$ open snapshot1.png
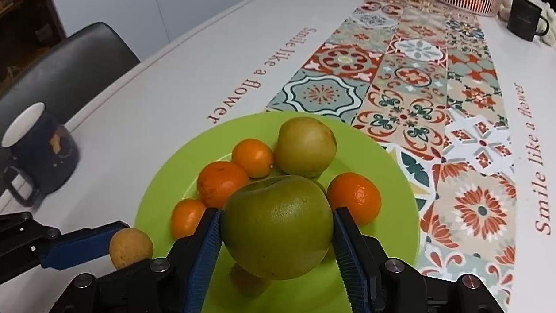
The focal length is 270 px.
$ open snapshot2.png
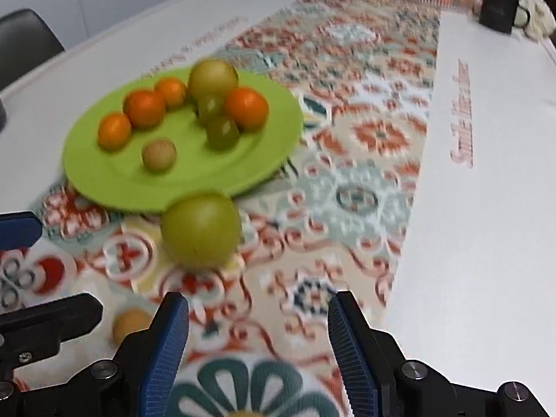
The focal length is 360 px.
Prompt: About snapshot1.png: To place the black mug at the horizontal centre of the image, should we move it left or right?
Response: right

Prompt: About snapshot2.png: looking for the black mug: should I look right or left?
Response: right

